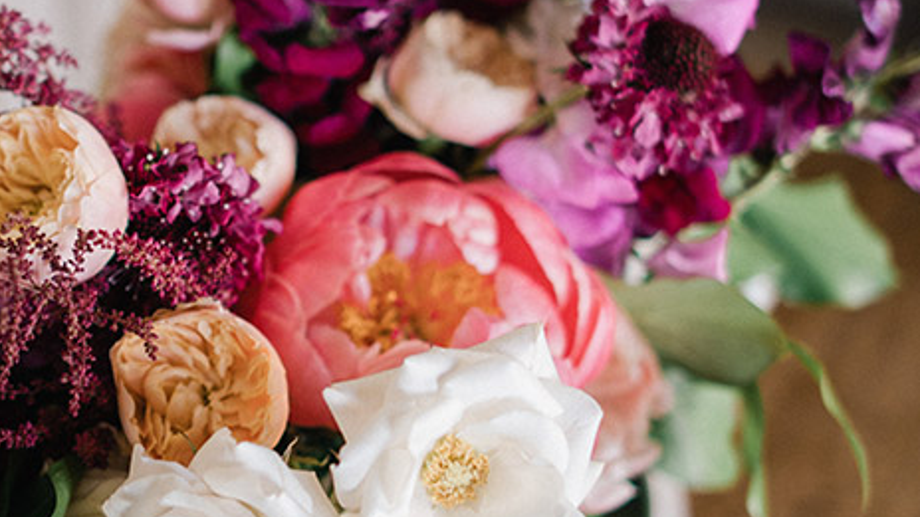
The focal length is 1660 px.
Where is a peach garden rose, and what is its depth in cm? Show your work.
Location: (199, 381)
Endpoints: (115, 383), (286, 381)
Apparent size = √((286 − 115)² + (383 − 381)²) = 171 px
Real size ≈ 4.1 cm
Distance = focal length × real size / apparent size = 1660 × 4.1 / 171 = 39.8 cm
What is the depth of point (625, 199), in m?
0.47
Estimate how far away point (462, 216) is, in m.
0.44
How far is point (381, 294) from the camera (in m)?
0.44
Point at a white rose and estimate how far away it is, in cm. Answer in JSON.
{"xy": [464, 472], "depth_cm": 38.3}
